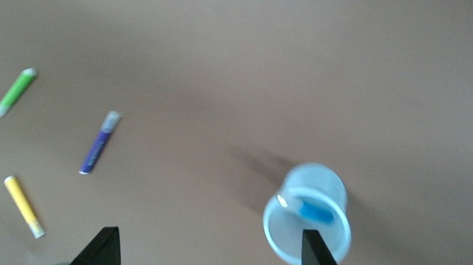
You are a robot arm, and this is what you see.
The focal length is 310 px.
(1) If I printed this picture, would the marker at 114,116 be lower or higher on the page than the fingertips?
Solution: higher
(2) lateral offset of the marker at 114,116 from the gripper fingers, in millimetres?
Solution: left: 178
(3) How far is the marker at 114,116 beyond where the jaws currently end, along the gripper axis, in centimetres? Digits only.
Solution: 34.0
